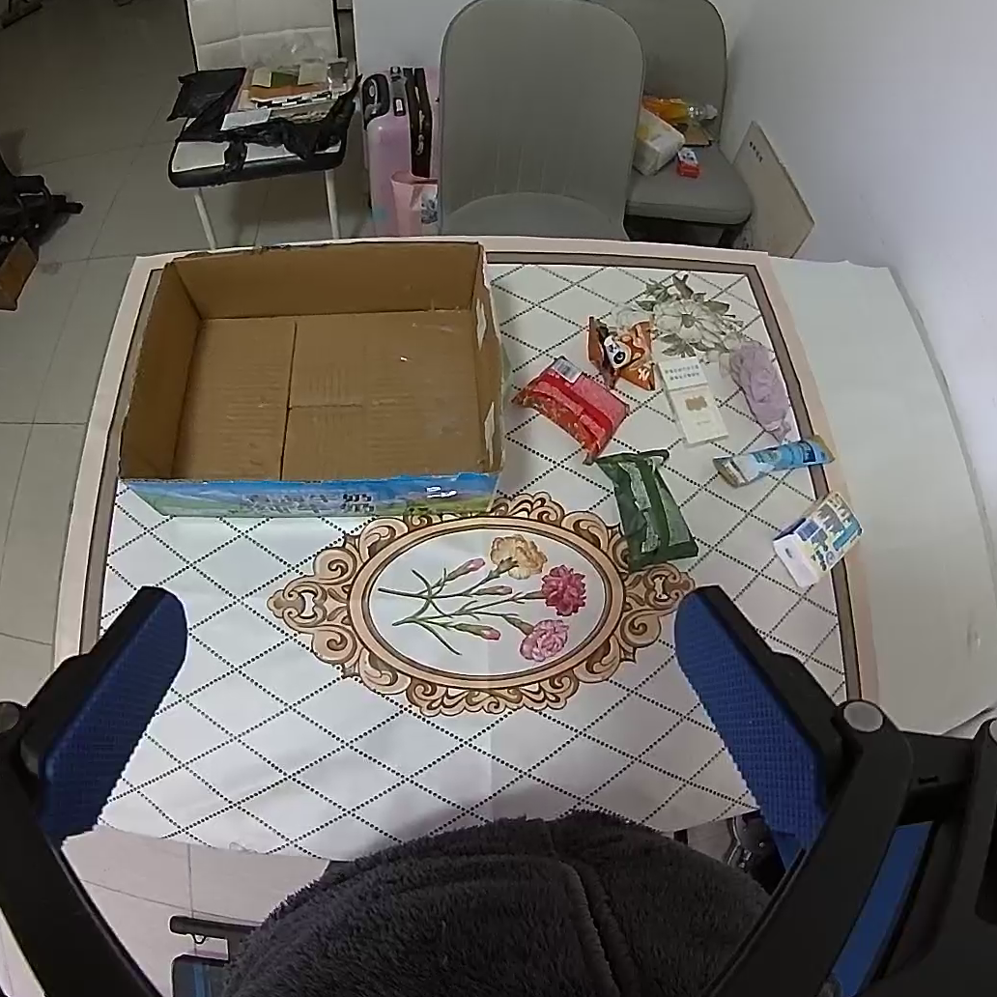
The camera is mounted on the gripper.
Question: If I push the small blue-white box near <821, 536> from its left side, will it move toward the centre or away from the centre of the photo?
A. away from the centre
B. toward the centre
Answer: A. away from the centre

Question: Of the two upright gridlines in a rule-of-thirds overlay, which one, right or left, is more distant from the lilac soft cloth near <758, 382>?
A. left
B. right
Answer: A. left

